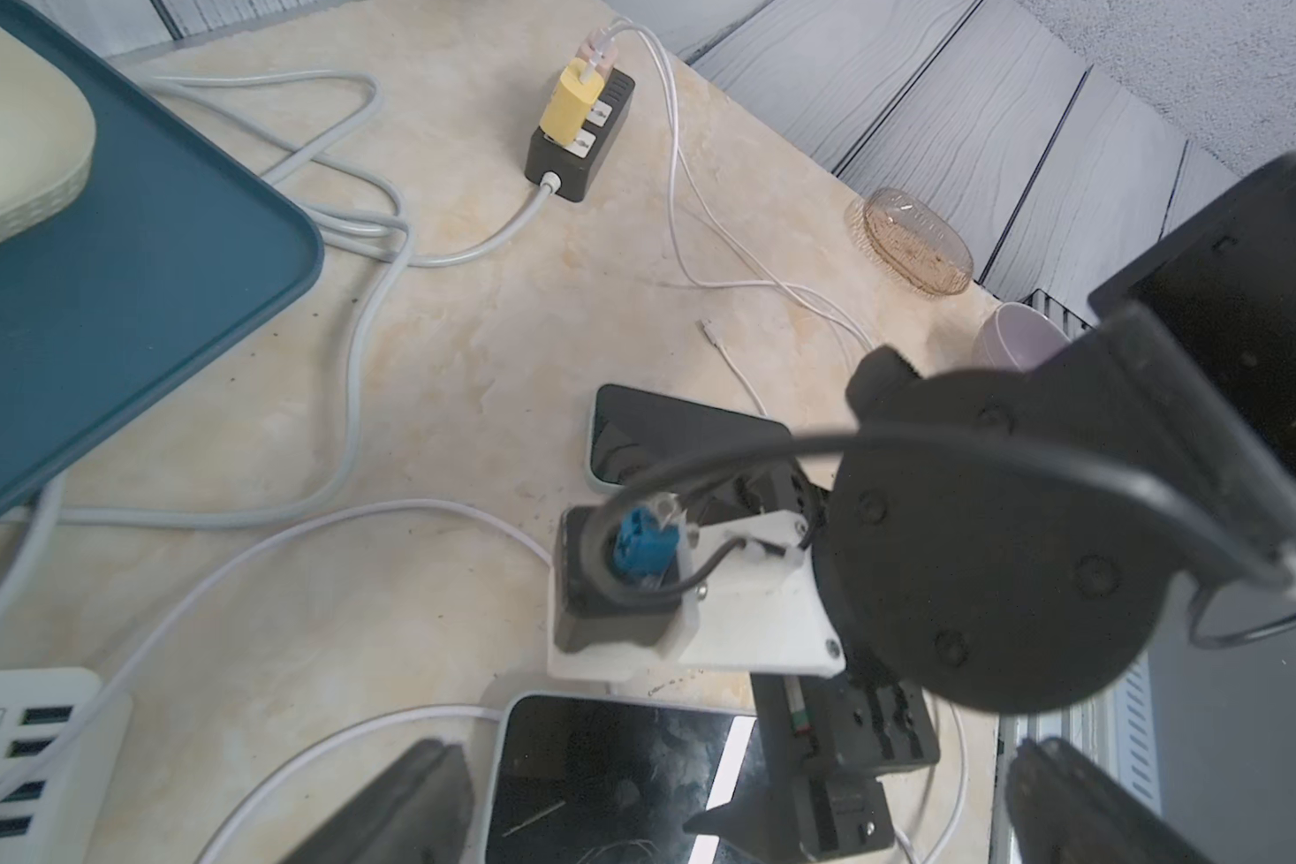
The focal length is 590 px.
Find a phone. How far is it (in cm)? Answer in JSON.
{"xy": [610, 770], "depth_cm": 27.9}
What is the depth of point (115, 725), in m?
0.216
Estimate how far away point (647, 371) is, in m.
0.416
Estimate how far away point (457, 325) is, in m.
0.370
